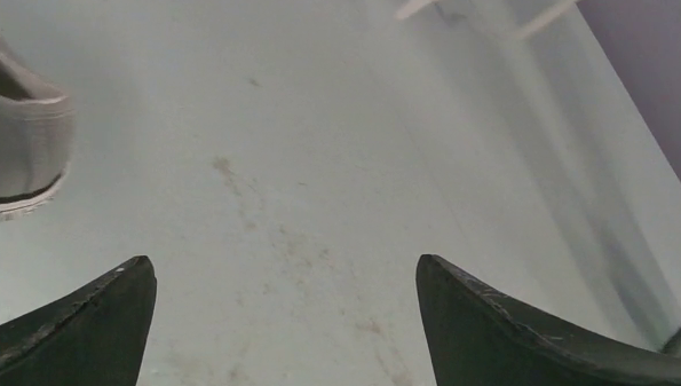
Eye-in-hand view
i need the depth for pixel <246, 176>
a: 50.4 cm b: 29.8 cm c: 17.7 cm
-> b
How far are pixel <590, 24> and pixel <552, 370> from each other?
a: 76.1 cm b: 131.9 cm c: 228.5 cm
-> a
Depth reading at pixel <552, 370>?
a: 2.3 cm b: 4.1 cm c: 7.6 cm
-> c
Distance of pixel <673, 337> from the lens?
a: 96.2 cm b: 50.4 cm
-> b
Q: distance between pixel <37, 14> and pixel <425, 6>?
a: 73.5 cm b: 35.2 cm c: 50.9 cm
-> b
How far is pixel <438, 266> away from pixel <673, 337>?
a: 48.9 cm b: 145.5 cm c: 84.3 cm d: 28.3 cm
-> a
